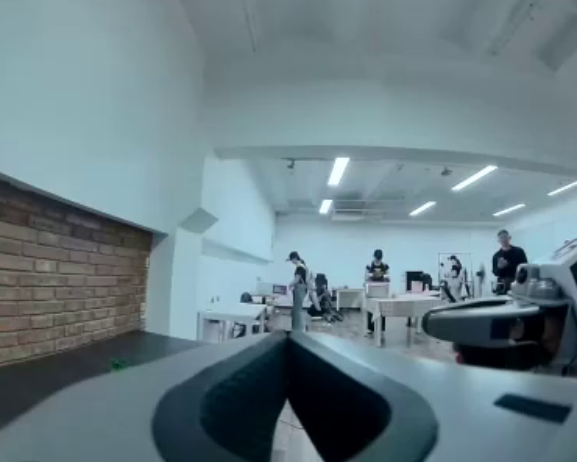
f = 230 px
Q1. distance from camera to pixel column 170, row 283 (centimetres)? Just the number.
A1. 146.4

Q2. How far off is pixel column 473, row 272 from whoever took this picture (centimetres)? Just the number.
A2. 507.7

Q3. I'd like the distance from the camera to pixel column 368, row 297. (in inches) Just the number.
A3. 155.2

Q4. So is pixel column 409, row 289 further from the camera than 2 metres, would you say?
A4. Yes.

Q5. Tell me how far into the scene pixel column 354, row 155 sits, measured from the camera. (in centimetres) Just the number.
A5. 182.5

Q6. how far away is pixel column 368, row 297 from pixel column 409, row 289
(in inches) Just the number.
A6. 63.5

